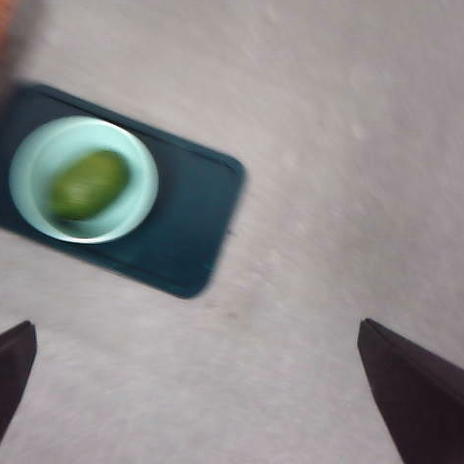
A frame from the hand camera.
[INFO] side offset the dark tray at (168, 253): left: 3.0cm
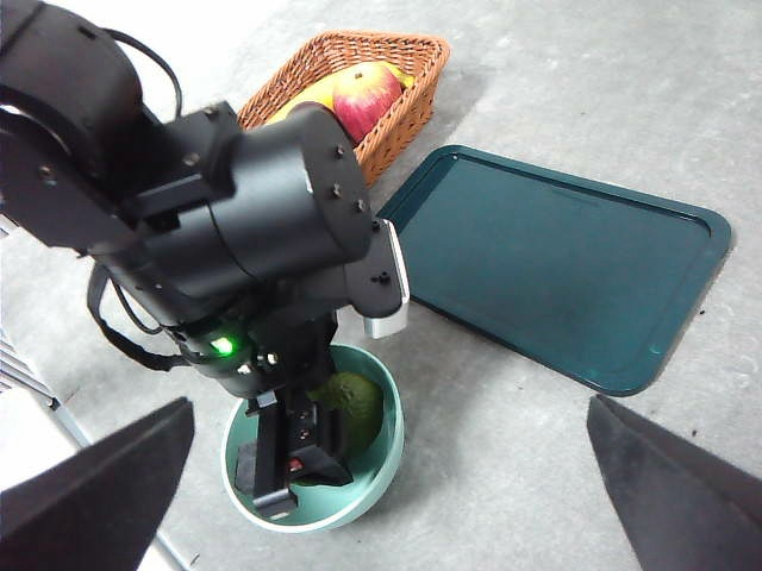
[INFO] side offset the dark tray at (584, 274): right: 14.3cm
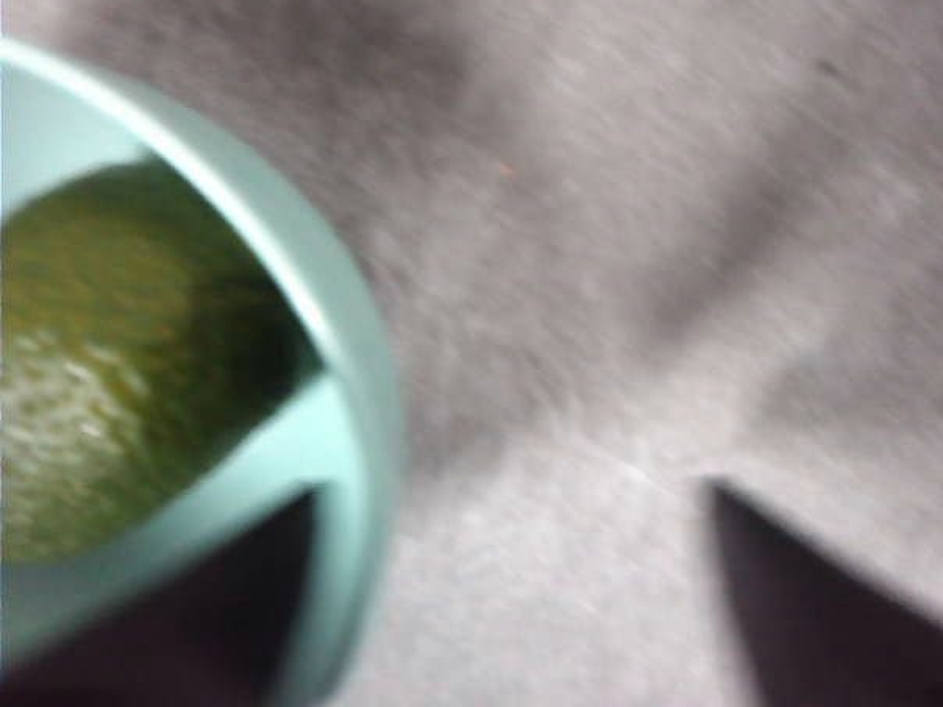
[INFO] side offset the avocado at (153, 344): left: 4.9cm
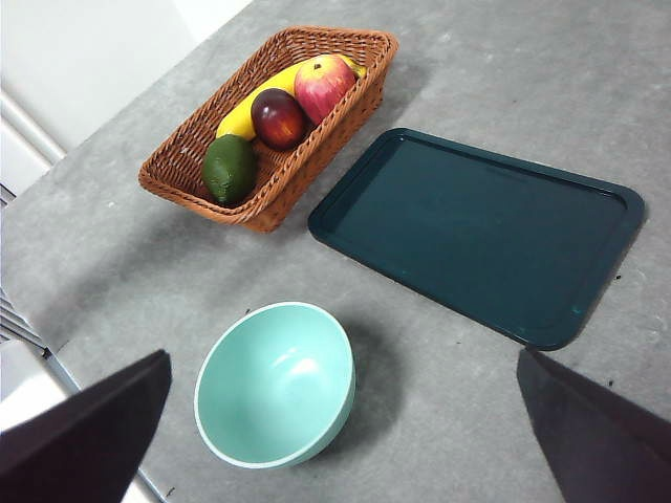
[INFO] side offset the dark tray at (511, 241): right: 14.1cm
